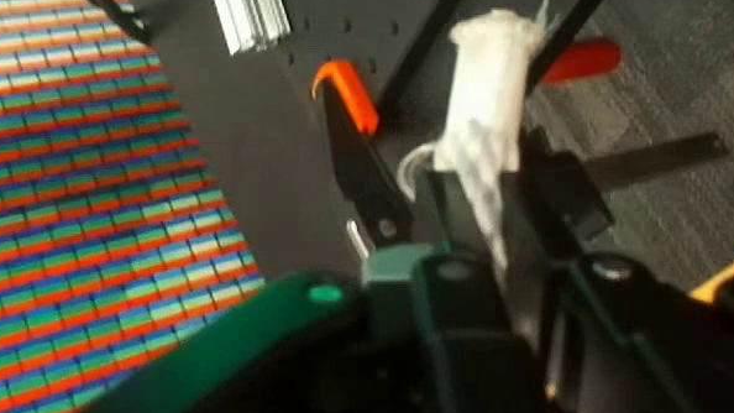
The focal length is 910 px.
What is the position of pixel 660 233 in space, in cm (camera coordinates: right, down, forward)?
(41.6, 3.6, 132.1)

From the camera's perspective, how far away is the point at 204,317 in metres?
1.261

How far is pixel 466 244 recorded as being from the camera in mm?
141

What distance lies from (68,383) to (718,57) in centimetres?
92.4

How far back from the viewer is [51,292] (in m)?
1.206

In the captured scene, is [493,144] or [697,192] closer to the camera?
[493,144]

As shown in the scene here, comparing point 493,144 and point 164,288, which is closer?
point 493,144

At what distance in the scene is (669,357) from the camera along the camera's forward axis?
0.339 feet

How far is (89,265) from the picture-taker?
4.086 ft

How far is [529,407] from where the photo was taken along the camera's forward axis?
9.4 centimetres

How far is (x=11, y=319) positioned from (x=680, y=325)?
1.174 metres

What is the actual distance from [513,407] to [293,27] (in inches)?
15.10

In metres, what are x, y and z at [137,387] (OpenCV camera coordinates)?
(-0.026, 0.020, 0.102)

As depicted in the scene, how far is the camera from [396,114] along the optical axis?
16.46 inches

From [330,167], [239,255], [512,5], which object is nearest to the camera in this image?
[512,5]

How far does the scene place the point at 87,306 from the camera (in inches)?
47.73

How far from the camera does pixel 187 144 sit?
1413 mm

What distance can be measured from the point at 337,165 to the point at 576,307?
284 mm

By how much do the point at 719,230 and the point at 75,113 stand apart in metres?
0.947

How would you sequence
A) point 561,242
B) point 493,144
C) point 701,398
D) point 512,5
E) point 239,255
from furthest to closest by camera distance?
point 239,255, point 512,5, point 493,144, point 561,242, point 701,398

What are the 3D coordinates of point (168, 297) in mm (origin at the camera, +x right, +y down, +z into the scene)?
(-276, 125, 1259)

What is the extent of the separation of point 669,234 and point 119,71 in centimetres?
87.9

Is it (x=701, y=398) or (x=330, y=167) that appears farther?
(x=330, y=167)
